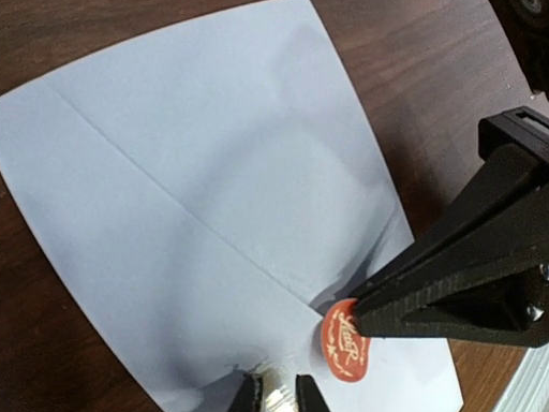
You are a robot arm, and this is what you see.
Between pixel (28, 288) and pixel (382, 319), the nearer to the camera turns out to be pixel (28, 288).
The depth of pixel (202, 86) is 0.095 meters.
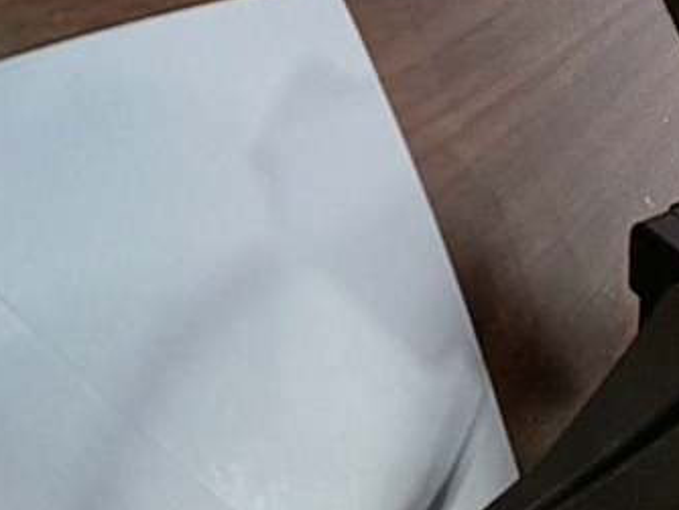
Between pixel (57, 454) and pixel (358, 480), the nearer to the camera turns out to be pixel (57, 454).
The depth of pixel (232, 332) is 0.101 meters.
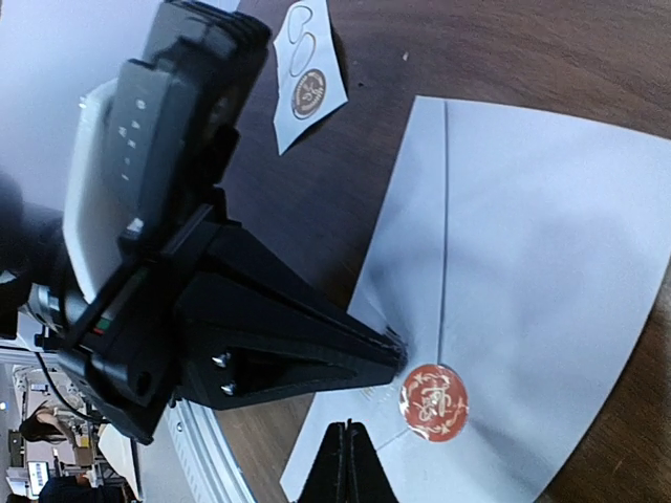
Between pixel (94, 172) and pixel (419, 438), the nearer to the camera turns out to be pixel (94, 172).
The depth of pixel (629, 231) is 0.078 meters.
